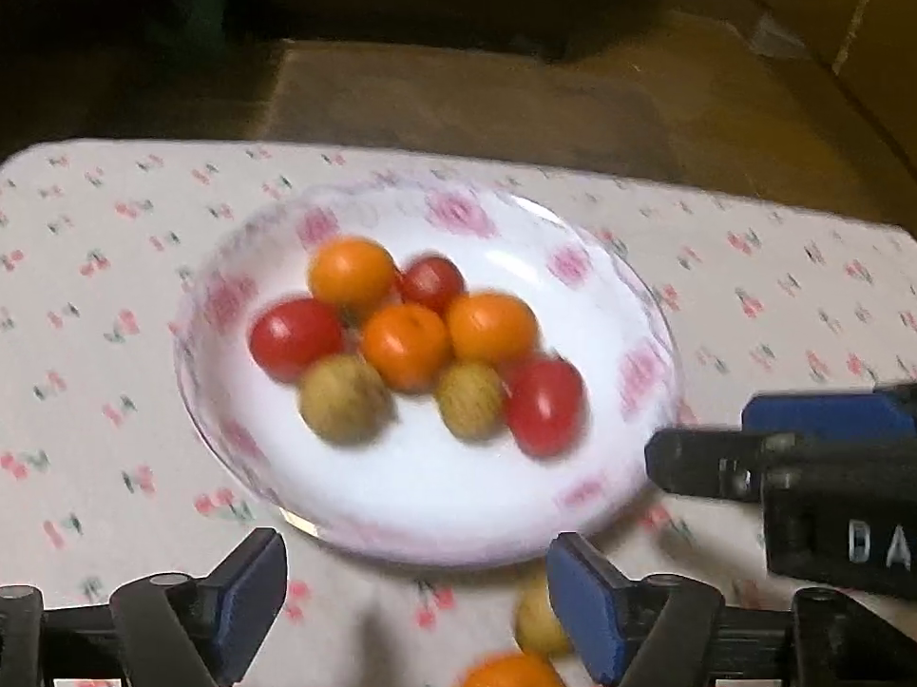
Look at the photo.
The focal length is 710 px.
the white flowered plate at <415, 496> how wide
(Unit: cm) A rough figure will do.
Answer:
18
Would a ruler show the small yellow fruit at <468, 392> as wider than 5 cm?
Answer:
no
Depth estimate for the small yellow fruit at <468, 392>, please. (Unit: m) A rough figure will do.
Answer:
0.25
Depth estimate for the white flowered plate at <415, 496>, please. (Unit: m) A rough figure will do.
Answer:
0.24
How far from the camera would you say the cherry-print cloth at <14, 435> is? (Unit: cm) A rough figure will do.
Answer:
24
